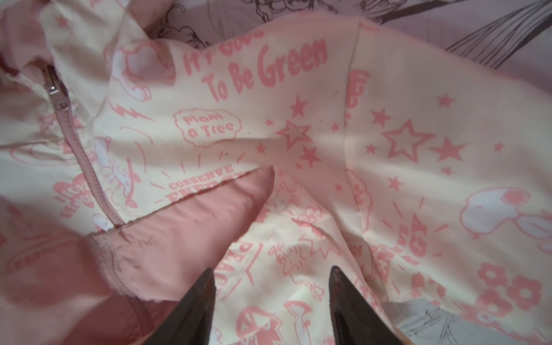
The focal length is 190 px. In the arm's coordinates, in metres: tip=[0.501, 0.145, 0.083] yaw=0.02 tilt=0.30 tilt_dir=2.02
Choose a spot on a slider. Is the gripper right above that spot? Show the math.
Slider: at (58, 98)
Spot straight below the gripper: (279, 242)
Offset right in the picture: about -0.183 m
Offset up in the picture: about 0.090 m
Picture right, in the arm's axes = (cos(yaw), sin(yaw)) = (cos(0.02), sin(0.02)) = (1.000, 0.020)
Picture up, in the arm's axes = (-sin(yaw), cos(yaw)) = (-0.020, 1.000)
Move = offset right * picture right + offset up * picture up = -0.183 * (1.000, 0.020) + 0.090 * (-0.020, 1.000) = (-0.185, 0.086) m
Target = tip + move = (0.501, 0.145) + (-0.185, 0.086) = (0.316, 0.231) m
Distance to move = sqrt((-0.185)^2 + 0.086^2) = 0.204 m
Lined up (within 0.02 m)? 0.204 >= 0.02, so no
